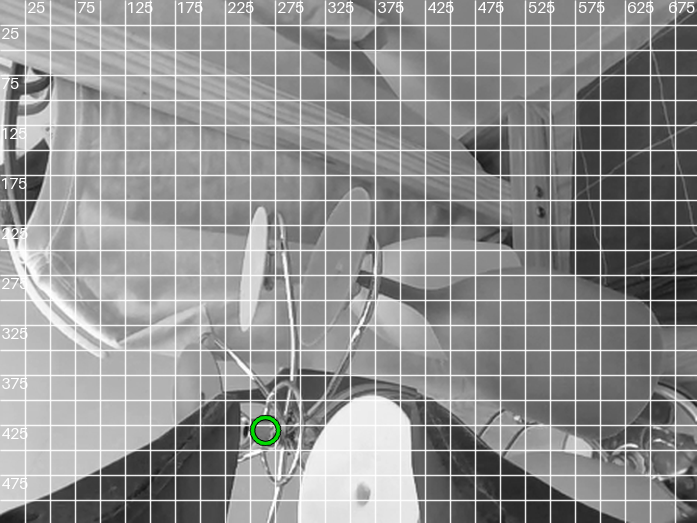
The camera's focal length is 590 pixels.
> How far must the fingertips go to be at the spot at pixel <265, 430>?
Around 17.1 cm
